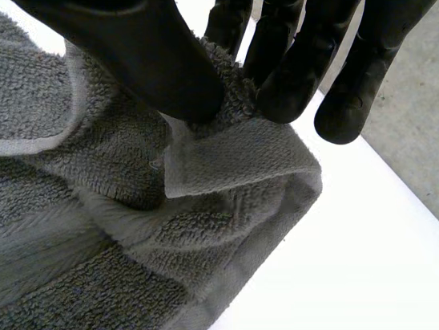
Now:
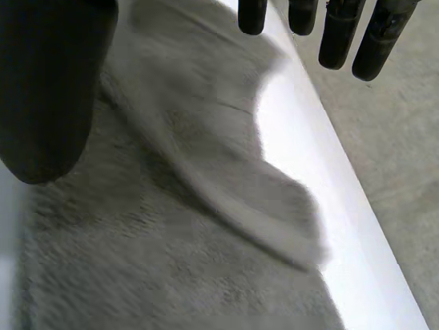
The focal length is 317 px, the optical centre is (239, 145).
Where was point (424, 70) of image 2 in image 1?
out of view
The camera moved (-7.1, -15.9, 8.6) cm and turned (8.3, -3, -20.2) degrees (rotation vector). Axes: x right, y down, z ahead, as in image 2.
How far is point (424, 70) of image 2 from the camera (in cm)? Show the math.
In image 1: out of view, so can't triangulate
Estimated depth ≈ 57.5 cm
